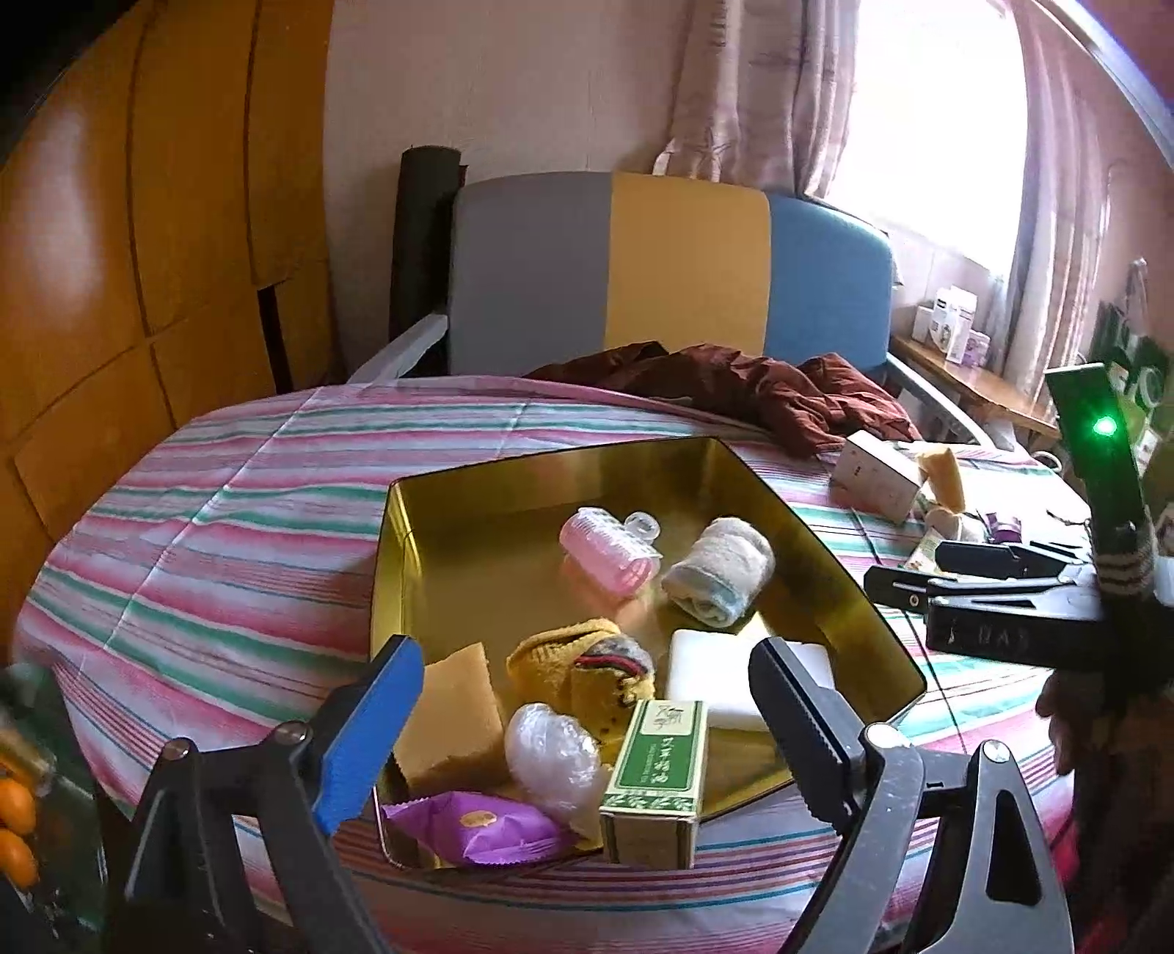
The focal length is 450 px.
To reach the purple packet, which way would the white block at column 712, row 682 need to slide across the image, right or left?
Left
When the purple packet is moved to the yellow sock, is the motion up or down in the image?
Up
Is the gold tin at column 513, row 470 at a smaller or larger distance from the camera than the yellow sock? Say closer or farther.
Farther
